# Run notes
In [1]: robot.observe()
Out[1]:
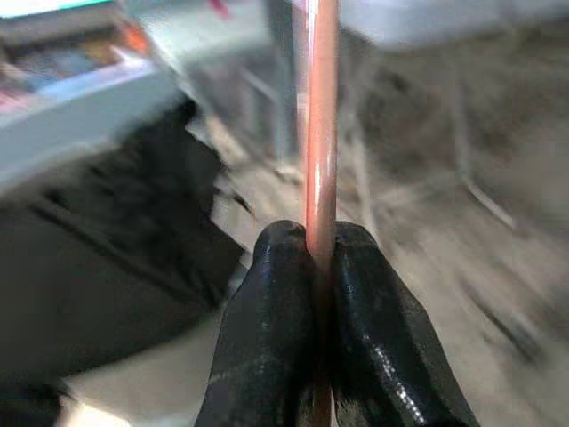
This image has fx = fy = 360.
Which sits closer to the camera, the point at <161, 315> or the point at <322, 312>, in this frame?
The point at <322, 312>

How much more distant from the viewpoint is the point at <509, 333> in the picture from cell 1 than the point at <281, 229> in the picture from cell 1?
79.5 cm

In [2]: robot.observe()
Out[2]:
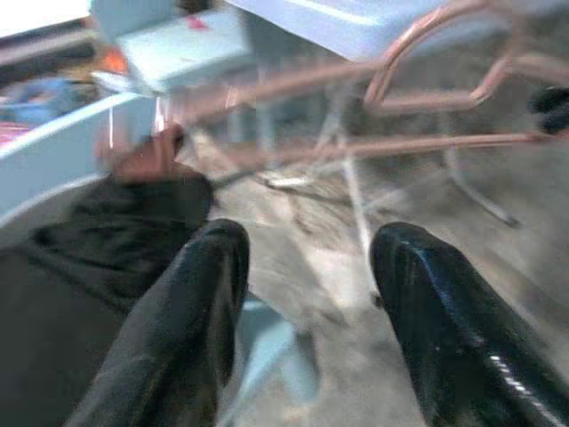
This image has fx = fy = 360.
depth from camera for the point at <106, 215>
39.8 cm

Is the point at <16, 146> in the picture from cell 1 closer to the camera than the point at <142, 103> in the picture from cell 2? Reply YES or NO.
YES

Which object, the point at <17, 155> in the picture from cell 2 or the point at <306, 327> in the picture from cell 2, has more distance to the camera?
The point at <306, 327> in the picture from cell 2

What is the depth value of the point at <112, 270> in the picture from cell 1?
31.5 cm

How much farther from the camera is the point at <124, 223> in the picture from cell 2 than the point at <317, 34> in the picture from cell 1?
29.7 cm

